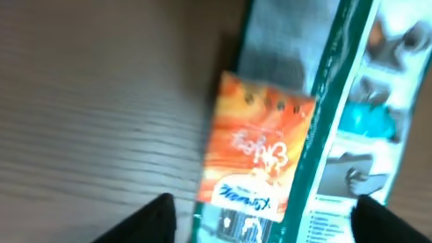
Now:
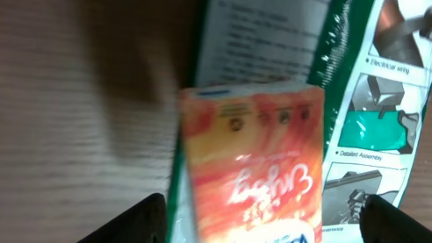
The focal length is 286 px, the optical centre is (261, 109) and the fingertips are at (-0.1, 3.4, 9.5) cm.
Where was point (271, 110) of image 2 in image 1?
[274, 99]
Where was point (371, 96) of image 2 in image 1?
[364, 92]
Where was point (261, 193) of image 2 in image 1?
[249, 150]
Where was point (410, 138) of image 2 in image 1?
[397, 130]
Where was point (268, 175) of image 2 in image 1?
[257, 140]
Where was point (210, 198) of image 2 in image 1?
[217, 140]
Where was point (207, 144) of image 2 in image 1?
[229, 104]
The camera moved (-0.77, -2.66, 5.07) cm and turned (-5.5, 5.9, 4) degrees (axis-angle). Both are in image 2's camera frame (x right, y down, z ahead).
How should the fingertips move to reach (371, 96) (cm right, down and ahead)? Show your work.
Match in image 1: (364, 92)
Lens distortion: small
With the camera's turn undone = (364, 92) rotated by (5.5, -5.9, -4) degrees = (330, 59)
Parallax in x = 330 − 371 = -41 px
Pixels from centre = 330 − 261 = 69 px
Depth = (focal length × move right − pixels from centre × move ahead) ÷ parallax = (286 × (-0.77) − 69 × 5.07) ÷ (-41) = (-220.22 − 349.83) ÷ (-41) = -570.05 ÷ (-41) = 13.9 cm
Right of the camera = (x − centre x) × depth ÷ focal length = (371 − 261) × 13.9 ÷ 286 = 5.3 cm
Down from the camera = (y − centre y) × depth ÷ focal length = (96 − 109) × 13.9 ÷ 286 = -0.6 cm
From the fingertips = (right, down, depth) − fingertips = (5.3, -0.6, 13.9) − (-0.1, 3.4, 9.5) = (5.4, -4.0, 4.4) cm
Would the fingertips close on that exact spot? no
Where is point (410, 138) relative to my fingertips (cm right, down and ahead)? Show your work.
Match in image 1: (397, 130)
Lens distortion: small
With the camera's turn undone = (397, 130) rotated by (5.5, -5.9, -4) degrees = (362, 94)
Parallax in x = 362 − 410 = -48 px
Pixels from centre = 362 − 261 = 101 px
Depth = (focal length × move right − pixels from centre × move ahead) ÷ parallax = (286 × (-0.77) − 101 × 5.07) ÷ (-48) = (-220.22 − 512.07) ÷ (-48) = -732.29 ÷ (-48) = 15.3 cm
Right of the camera = (x − centre x) × depth ÷ focal length = (410 − 261) × 15.3 ÷ 286 = 8.0 cm
Down from the camera = (y − centre y) × depth ÷ focal length = (138 − 109) × 15.3 ÷ 286 = 1.6 cm
From the fingertips = (right, down, depth) − fingertips = (8.0, 1.6, 15.3) − (-0.1, 3.4, 9.5) = (8.1, -1.8, 5.8) cm
Would the fingertips close on that exact spot? no
